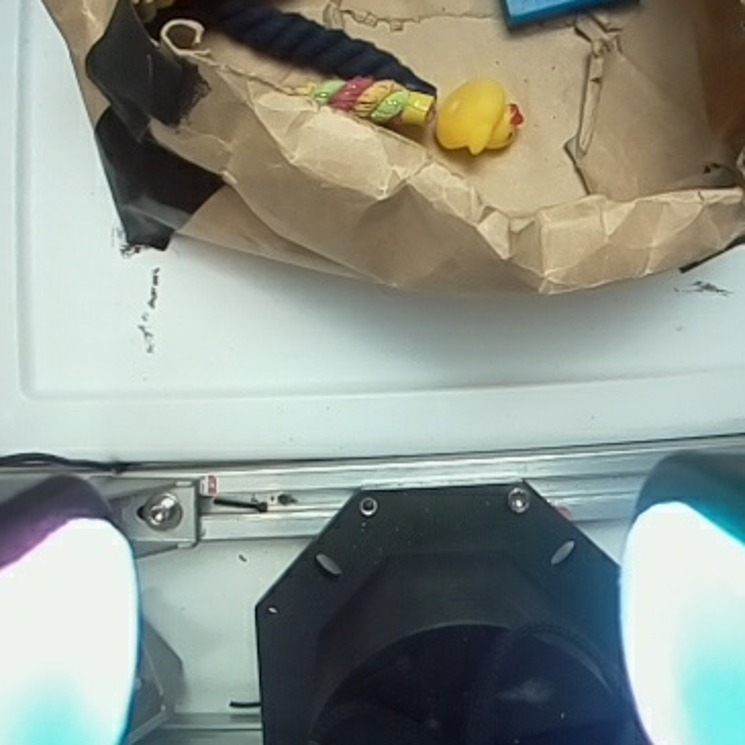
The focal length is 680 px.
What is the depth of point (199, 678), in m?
0.270
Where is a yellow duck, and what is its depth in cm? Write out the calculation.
Position in the image: (478, 119)
Opposite edges: (441, 146), (507, 98)
Size in the image = sqrt((507 - 441)**2 + (146 - 98)**2) = 82 px
Actual size ~ 3.4 cm
Distance = focal length * actual size / size in the image = 680 * 3.4 / 82 = 28.2 cm
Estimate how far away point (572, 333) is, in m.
0.280
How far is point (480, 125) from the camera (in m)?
0.280
